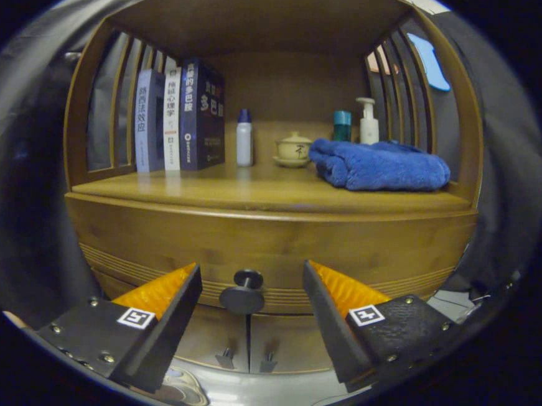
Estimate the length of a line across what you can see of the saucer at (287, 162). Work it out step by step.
Actual size ≈ 6.2 cm
Edges: (275, 161), (307, 164)
Apparent size = √((307 - 275)² + (164 - 161)²) = 32 px
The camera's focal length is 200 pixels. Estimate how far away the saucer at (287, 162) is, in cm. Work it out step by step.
Distance from the camera = focal length × actual size / apparent size = 200 × 6.2 / 32 = 38.8 cm
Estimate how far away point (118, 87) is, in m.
0.27
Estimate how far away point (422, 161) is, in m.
0.18
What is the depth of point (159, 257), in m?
0.18
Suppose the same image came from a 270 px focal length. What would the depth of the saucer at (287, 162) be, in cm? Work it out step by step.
Distance from the camera = focal length × actual size / apparent size = 270 × 6.2 / 32 = 52.3 cm
